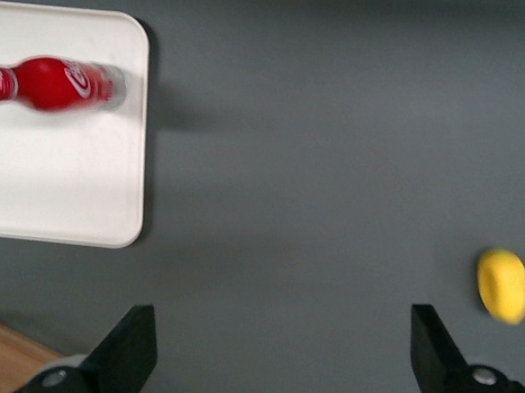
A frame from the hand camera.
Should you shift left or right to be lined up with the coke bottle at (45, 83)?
left

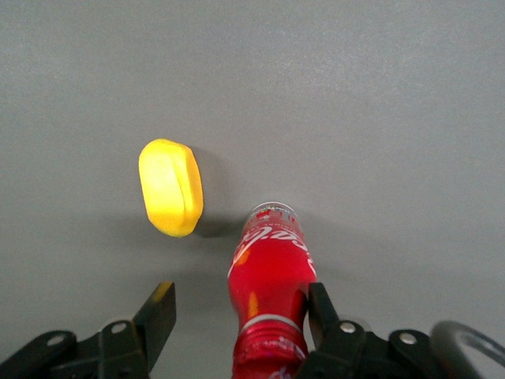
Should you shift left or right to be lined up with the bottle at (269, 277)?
right

